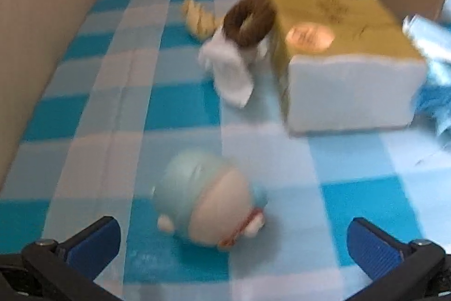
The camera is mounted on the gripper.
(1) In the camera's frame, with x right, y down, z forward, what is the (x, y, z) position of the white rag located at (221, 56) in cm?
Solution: -0.9, -5.7, 24.0
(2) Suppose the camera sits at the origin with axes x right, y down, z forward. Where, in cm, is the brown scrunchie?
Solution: 0.7, -7.7, 24.8
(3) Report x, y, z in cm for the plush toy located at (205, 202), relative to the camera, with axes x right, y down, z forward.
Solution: -1.3, 2.9, 15.4
